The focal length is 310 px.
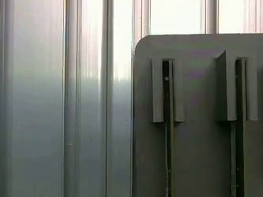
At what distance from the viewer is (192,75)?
173 millimetres

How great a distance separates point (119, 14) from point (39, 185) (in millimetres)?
110

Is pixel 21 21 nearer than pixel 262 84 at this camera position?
No

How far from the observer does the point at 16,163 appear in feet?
0.596

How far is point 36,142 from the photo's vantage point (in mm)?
182

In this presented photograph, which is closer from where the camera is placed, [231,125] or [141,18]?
[231,125]

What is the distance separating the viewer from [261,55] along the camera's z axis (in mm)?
172

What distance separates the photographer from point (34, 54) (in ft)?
0.613

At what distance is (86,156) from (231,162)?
0.268 feet

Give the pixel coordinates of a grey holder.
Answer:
(204,166)

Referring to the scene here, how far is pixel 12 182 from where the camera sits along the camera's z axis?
7.11 inches

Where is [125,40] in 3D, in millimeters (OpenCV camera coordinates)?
(-3, -33, 184)

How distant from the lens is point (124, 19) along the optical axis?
0.185m

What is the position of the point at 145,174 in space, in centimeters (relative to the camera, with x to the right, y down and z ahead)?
(0.8, 4.3, 17.2)

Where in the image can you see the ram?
[170,134]

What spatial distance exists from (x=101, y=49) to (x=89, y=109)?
0.117 ft

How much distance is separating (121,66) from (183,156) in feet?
0.205

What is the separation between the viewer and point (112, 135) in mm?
180
